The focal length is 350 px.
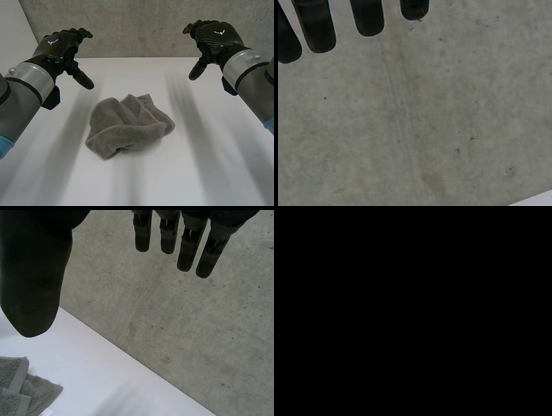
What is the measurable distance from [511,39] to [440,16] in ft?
0.553

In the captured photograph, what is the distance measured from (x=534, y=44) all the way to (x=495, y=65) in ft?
0.353

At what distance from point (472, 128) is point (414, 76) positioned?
166mm

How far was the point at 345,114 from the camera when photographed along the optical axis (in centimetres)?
66.2

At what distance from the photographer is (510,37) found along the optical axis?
76.6cm

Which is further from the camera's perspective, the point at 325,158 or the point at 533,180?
the point at 533,180

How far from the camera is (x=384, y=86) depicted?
0.685 m

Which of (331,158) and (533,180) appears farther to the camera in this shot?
(533,180)

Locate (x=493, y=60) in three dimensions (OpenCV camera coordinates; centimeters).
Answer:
(16.8, -9.0, 75.3)

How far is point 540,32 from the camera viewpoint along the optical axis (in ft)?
2.582

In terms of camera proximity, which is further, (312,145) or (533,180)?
(533,180)

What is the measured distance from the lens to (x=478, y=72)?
0.743 m

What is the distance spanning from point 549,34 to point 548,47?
27mm

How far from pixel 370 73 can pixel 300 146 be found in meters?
0.190

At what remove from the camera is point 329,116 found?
653 millimetres

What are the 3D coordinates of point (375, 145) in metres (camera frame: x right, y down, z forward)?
(-0.077, 0.085, 0.676)

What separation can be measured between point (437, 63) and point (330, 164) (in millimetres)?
289

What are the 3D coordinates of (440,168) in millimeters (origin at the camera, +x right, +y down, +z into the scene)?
(52, 136, 712)

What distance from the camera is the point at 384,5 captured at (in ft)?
2.264

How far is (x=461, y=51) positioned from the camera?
73.2 cm

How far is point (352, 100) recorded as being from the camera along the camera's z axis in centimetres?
66.7
